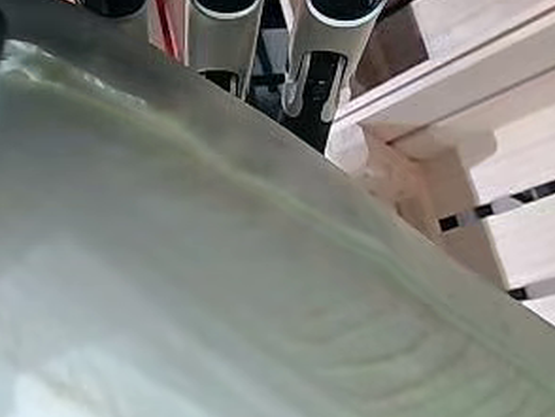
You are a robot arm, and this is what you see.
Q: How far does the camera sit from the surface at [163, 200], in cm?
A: Depth: 8.8 cm.
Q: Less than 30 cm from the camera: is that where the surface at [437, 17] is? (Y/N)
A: N
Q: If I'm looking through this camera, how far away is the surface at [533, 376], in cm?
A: Roughly 12.3 cm from the viewpoint.
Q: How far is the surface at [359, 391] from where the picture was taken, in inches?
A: Looks like 4.0 in.
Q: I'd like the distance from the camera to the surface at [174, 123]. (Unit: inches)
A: Somewhere near 3.6 in.
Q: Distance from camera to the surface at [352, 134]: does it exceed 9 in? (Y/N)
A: Y
